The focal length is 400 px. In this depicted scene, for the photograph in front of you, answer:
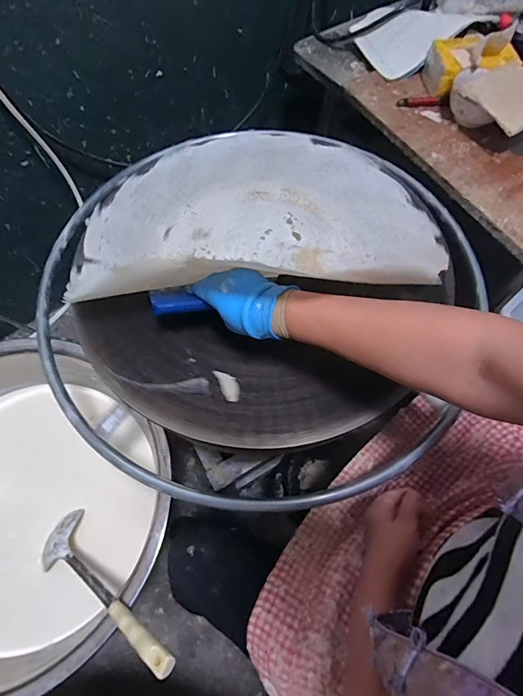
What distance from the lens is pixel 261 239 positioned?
2.112 feet

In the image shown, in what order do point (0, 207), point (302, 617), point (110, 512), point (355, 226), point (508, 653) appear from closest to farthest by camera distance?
point (508, 653)
point (302, 617)
point (355, 226)
point (110, 512)
point (0, 207)

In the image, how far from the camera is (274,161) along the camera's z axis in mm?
716

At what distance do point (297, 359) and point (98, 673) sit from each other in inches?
33.93

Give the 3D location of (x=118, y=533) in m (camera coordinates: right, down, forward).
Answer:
(-0.264, 0.343, 0.733)

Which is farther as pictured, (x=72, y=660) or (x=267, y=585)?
(x=72, y=660)

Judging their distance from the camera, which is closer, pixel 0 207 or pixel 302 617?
pixel 302 617

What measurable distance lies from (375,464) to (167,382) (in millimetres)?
347

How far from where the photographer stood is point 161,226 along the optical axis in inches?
25.51

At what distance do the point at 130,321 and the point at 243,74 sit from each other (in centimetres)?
83.5

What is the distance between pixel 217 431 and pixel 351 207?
43.3 cm

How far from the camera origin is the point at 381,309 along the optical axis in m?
0.39

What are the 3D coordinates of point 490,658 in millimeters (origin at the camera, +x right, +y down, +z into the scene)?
(138, 186, 239)

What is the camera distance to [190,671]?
0.87 metres

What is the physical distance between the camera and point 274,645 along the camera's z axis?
466 mm

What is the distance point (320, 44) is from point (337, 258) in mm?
671

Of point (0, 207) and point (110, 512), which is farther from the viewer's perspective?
point (0, 207)

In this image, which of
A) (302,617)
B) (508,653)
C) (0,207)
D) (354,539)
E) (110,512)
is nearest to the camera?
(508,653)

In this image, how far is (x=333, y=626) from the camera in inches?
18.00

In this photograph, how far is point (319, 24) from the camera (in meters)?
1.06

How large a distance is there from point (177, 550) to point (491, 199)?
30.44 inches

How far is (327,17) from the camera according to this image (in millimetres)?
1057

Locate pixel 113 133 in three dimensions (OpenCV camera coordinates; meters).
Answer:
(-0.348, -0.505, 0.929)
